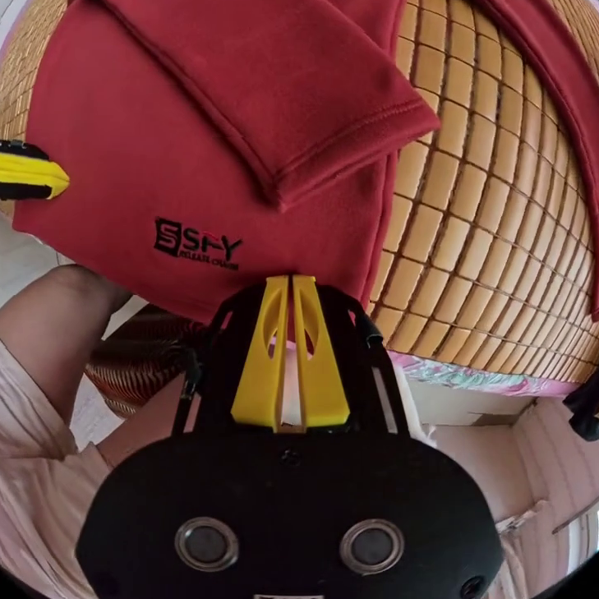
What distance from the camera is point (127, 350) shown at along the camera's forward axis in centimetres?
33.8

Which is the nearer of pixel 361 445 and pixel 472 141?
pixel 361 445

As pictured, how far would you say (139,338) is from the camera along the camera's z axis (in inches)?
14.32

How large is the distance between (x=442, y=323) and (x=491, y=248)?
0.08 m

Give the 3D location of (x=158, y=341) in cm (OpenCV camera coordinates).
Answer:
(-23.1, 7.3, 33.4)

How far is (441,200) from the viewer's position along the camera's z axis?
15.3 centimetres

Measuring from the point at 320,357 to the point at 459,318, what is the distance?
0.18 meters

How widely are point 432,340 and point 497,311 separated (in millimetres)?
76

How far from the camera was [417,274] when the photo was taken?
18.0 centimetres

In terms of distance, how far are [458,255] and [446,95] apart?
135 millimetres

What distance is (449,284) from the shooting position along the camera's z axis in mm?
179

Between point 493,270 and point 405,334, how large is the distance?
0.10 meters

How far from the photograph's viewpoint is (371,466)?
45 millimetres

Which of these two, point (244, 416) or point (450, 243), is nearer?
point (244, 416)

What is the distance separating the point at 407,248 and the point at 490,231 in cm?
8.2

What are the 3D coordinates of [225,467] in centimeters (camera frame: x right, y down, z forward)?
(-1.7, 3.9, 4.4)

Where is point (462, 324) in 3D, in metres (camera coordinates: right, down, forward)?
(0.158, 0.028, 0.193)

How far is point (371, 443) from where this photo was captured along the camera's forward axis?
5.0 centimetres

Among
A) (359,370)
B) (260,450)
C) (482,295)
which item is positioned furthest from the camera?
(482,295)

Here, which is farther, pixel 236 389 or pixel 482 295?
pixel 482 295

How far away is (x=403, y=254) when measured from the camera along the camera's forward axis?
0.18 meters

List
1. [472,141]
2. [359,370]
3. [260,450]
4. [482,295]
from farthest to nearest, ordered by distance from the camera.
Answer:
[482,295] > [472,141] > [359,370] > [260,450]

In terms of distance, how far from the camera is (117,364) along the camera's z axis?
0.31 meters
